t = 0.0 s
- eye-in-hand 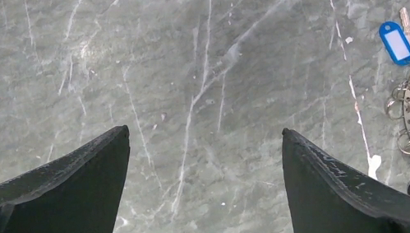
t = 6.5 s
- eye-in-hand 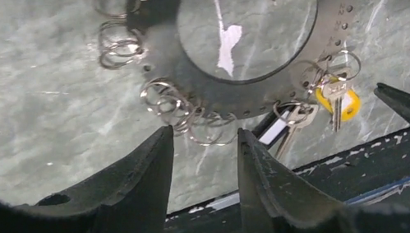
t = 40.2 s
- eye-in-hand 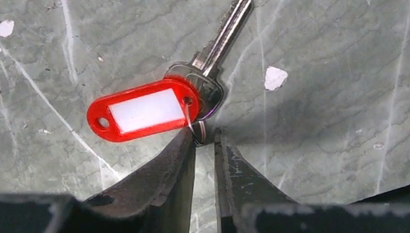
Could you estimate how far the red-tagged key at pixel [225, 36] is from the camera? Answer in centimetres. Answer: Close to 13.1 cm.
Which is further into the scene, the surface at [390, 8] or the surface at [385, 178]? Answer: The farther one is the surface at [385, 178].
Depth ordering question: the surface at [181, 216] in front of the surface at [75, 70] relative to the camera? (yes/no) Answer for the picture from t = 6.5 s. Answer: no
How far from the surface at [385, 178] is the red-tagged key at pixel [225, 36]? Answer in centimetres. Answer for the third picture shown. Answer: ~9.6 cm
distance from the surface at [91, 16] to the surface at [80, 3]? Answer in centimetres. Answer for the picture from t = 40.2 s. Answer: 0.6 cm or so.
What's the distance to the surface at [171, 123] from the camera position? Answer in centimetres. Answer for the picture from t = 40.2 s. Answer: Estimated at 14.5 cm.
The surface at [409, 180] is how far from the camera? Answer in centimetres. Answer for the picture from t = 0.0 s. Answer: Its depth is about 34.3 cm.
